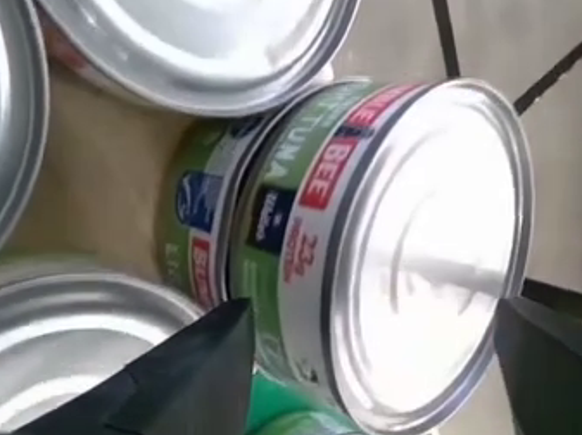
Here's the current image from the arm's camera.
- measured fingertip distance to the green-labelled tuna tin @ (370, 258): 12 millimetres
